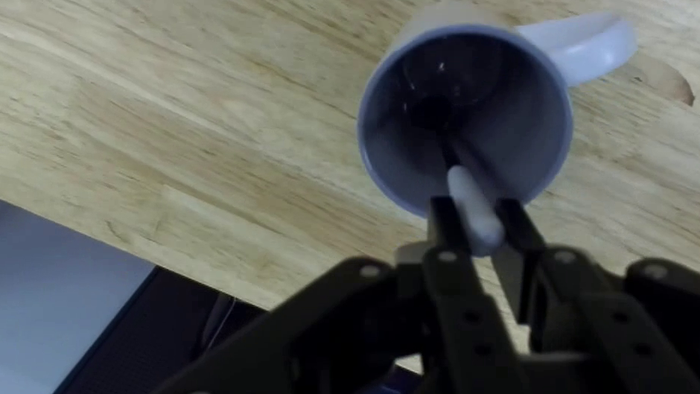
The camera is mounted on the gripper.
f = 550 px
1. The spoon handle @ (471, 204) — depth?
About 16.3 cm.
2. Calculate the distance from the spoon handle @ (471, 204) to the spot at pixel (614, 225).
I'd say 24.4 cm.
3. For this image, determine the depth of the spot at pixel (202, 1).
Looks like 33.1 cm.
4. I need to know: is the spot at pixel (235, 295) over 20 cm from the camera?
Yes
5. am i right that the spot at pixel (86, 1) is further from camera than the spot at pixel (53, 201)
No
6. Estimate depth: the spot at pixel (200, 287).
The spot at pixel (200, 287) sits about 117.8 cm away.
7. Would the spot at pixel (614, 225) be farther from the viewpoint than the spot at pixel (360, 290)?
Yes
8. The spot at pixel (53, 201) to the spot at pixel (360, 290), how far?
Roughly 37.6 cm in a straight line.
